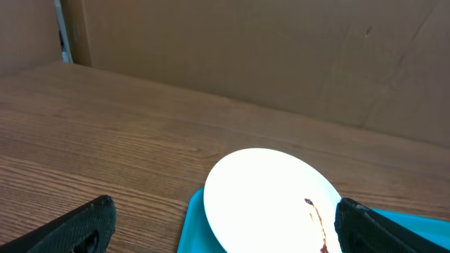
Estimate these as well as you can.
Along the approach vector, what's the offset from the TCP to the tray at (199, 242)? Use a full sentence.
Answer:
The remaining forward travel before the fingers are even with the tray at (199, 242) is 98 mm.
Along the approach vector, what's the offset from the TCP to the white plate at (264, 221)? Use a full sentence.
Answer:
The remaining forward travel before the fingers are even with the white plate at (264, 221) is 133 mm.
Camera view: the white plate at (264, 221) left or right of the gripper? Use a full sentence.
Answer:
To reach the white plate at (264, 221), the hand has to go right.
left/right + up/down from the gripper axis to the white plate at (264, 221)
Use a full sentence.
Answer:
In the tool frame, pointing the fingers straight at the white plate at (264, 221) calls for a shift of 49 mm to the right and 158 mm down.
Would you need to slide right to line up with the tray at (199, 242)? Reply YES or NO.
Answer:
NO
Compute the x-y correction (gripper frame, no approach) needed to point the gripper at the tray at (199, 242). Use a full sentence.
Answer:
In gripper coordinates, pointing the fingers straight at the tray at (199, 242) calls for a shift of 29 mm to the left and 151 mm down.
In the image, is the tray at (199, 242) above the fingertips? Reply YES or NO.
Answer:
NO.
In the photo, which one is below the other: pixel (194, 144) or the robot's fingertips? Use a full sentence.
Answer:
The robot's fingertips appear below pixel (194, 144) in the photo.
